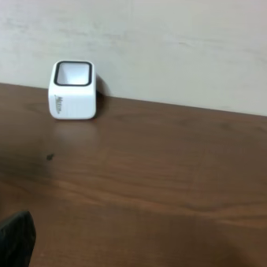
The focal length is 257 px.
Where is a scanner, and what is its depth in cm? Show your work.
Position in the image: (72, 90)
Edges: (48, 89), (97, 89)
Apparent size = 97 − 48 = 49 px
Real size ≈ 8.8 cm
Distance from the camera = focal length × real size ÷ apparent size = 257 × 8.8 ÷ 49 = 46.2 cm
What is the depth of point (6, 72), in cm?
62.0
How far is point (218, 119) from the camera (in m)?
0.563
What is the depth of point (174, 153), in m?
0.438
